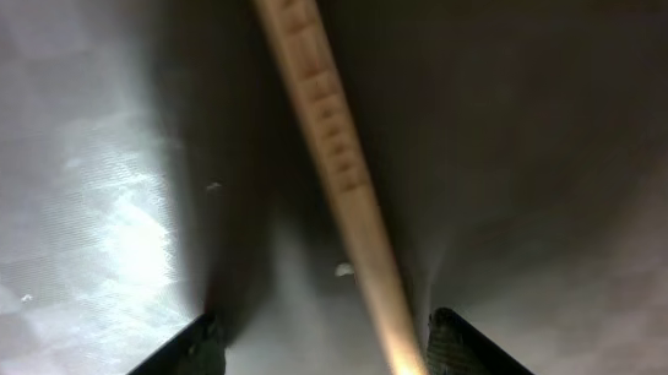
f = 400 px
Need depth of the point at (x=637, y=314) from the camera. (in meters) 0.107 meters.
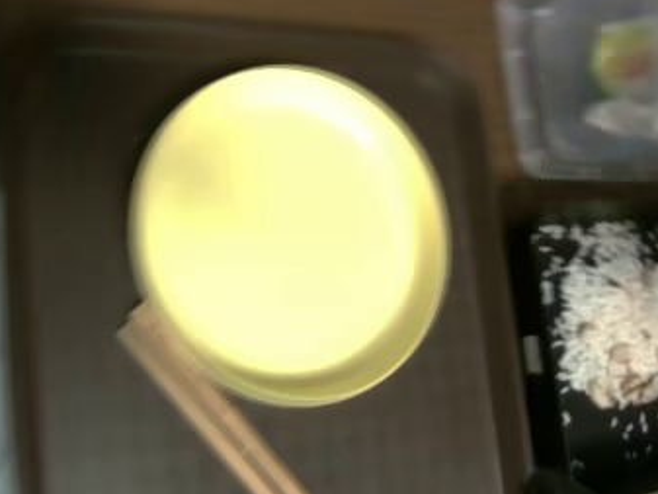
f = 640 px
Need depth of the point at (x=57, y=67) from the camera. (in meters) 0.317 meters.
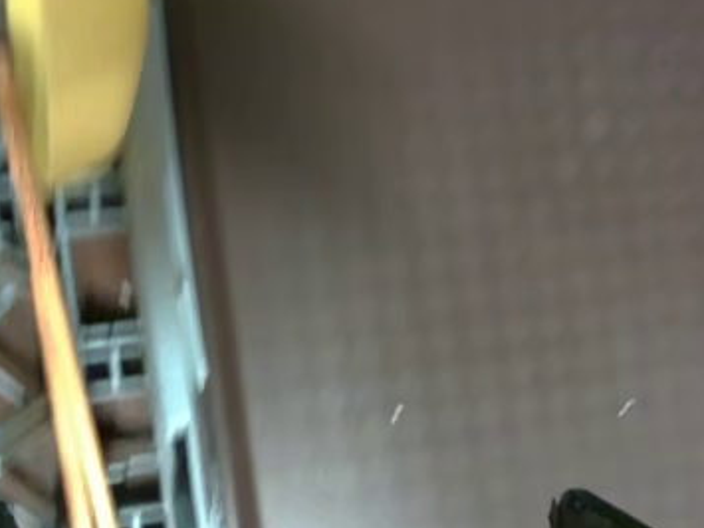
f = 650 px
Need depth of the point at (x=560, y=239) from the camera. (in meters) 0.312 meters.
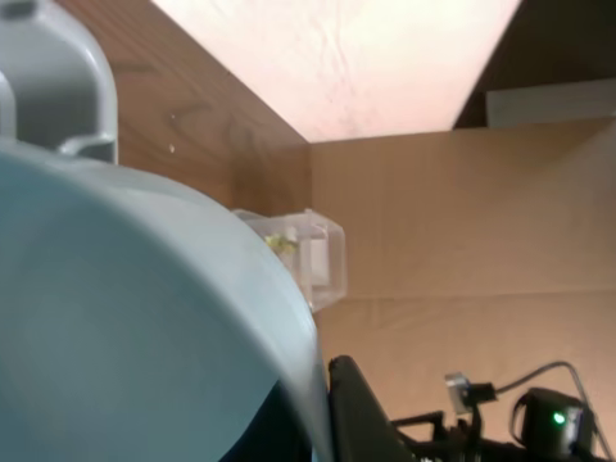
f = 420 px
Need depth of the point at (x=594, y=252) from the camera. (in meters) 0.945 meters.
